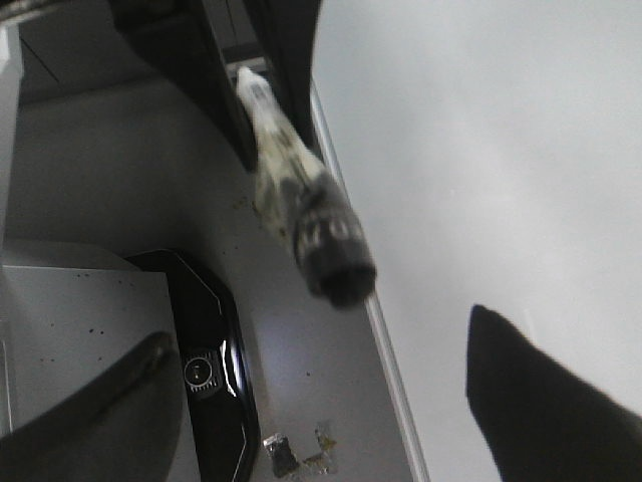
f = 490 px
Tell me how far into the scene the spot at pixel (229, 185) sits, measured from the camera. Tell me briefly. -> It's 119.8 cm away.
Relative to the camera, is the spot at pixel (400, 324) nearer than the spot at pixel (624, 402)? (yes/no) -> no
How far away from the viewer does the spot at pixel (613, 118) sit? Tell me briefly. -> The camera is 26.0 cm from the spot at pixel (613, 118).
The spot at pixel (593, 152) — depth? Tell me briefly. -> 26.9 cm or so.
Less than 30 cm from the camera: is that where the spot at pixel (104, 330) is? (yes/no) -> no
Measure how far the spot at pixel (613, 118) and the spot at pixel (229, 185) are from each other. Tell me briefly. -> It comes to 100.9 cm.
